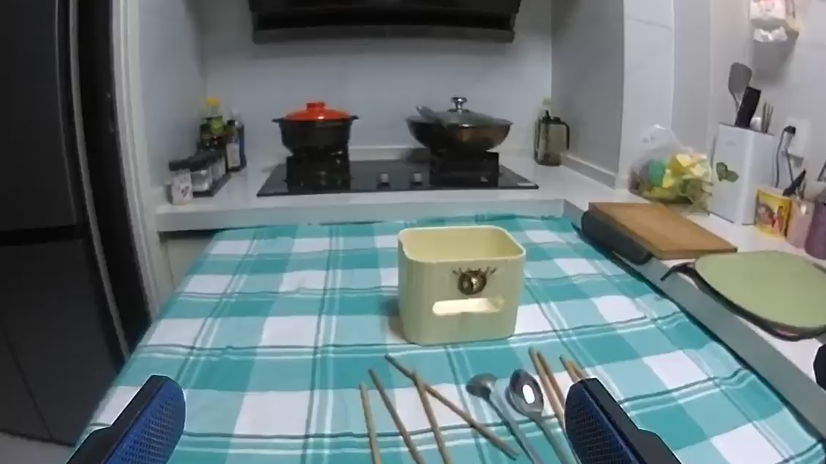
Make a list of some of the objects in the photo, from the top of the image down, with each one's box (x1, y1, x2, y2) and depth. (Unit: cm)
1. black pot: [407, 97, 511, 154]; 118.2 cm
2. black pot: [275, 116, 357, 155]; 122.5 cm
3. black gas stove: [258, 152, 537, 197]; 126.7 cm
4. wooden cutting board: [589, 202, 737, 259]; 75.2 cm

